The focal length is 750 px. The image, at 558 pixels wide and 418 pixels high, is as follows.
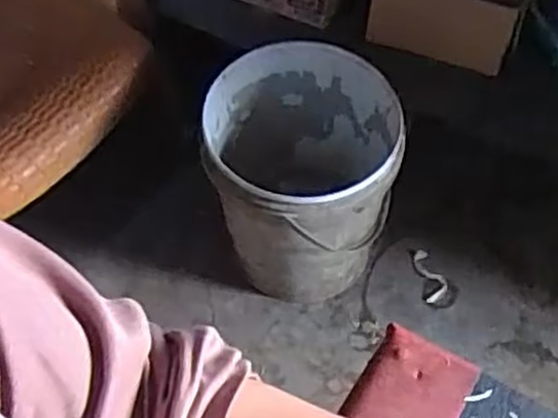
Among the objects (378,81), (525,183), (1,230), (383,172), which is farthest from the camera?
(525,183)

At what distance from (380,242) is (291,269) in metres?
0.270

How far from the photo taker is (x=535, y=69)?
1.269 meters

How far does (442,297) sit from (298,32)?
0.533 metres

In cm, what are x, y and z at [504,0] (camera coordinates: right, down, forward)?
(36.2, -33.0, 122.8)

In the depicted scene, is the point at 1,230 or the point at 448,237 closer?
the point at 1,230

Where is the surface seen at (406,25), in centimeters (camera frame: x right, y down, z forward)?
(20.8, -29.2, 124.3)

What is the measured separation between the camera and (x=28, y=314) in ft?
1.015

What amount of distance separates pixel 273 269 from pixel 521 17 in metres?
0.570

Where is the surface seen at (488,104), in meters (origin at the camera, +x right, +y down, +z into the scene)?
(0.366, -0.180, 1.316)

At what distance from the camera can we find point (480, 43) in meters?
1.228

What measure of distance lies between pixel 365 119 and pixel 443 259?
0.316m

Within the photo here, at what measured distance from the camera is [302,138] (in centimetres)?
135.9

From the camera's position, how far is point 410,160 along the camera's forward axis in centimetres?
140.6

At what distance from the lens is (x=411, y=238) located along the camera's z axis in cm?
145.9

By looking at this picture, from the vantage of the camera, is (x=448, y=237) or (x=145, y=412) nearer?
(x=145, y=412)

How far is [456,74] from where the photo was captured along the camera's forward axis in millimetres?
1285

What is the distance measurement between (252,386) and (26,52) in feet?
3.496

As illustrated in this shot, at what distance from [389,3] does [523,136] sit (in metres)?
0.339

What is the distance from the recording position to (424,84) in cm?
131.4

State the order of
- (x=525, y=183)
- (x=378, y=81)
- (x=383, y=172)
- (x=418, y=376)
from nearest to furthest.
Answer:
1. (x=418, y=376)
2. (x=383, y=172)
3. (x=378, y=81)
4. (x=525, y=183)

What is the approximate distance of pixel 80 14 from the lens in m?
1.315

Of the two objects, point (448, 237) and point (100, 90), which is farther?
point (448, 237)
